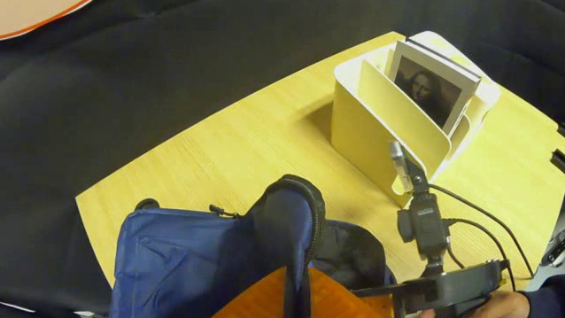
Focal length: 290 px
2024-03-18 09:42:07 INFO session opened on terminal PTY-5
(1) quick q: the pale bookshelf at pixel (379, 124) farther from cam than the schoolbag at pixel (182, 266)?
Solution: Yes
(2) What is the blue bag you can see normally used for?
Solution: Carrying belongings
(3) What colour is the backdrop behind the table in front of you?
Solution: The backdrop behind the table is black.
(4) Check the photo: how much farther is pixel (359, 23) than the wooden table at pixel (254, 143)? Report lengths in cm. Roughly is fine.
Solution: About 11 centimeters further away.
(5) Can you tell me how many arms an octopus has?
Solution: An octopus has eight arms.
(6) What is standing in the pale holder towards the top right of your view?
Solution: It is a book or framed picture with the Mona Lisa on its front.
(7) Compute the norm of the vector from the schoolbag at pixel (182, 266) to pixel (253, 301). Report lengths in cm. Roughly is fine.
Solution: Close to 31 centimeters.
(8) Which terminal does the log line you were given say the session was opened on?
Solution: The session was opened on terminal PTY-5.
